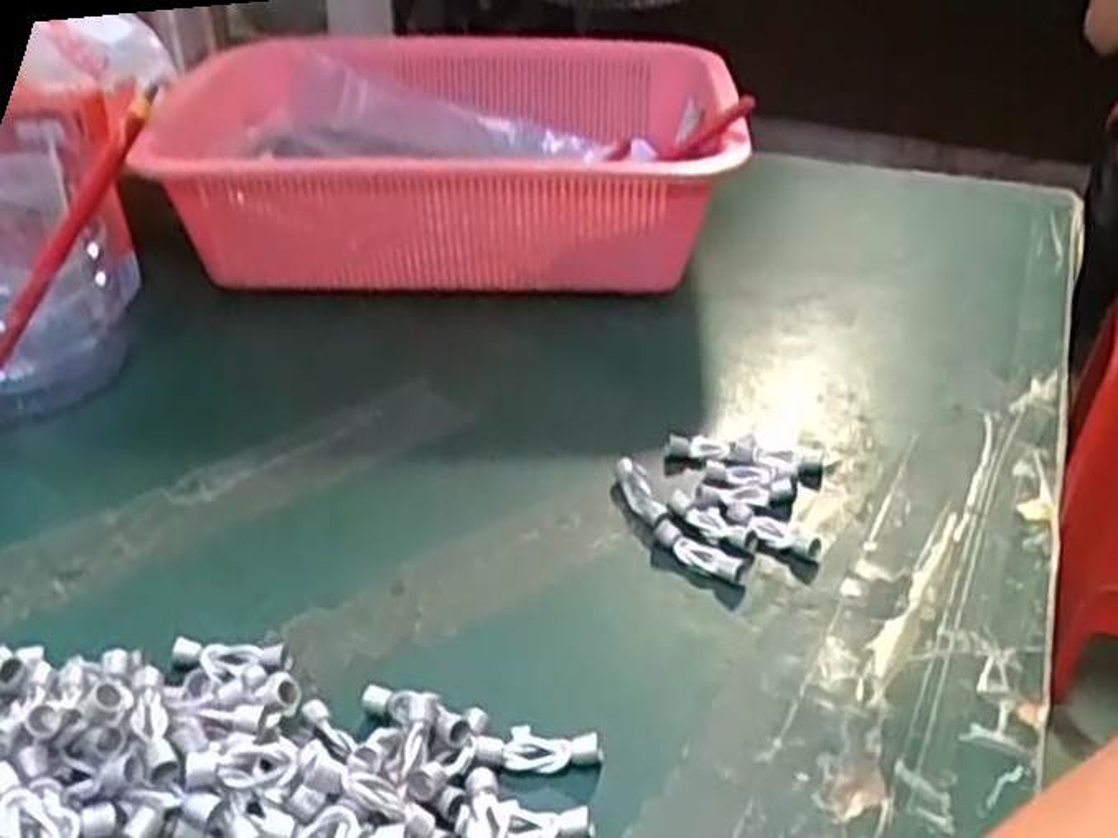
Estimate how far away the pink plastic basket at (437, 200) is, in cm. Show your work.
Endpoints: (127, 163), (746, 163)
True size ~ 32.9 cm
Size in the image = 746 - 127 = 619 px
Focal length ~ 1180 px
Distance = focal length * true size / size in the image = 1180 * 32.9 / 619 = 62.7 cm
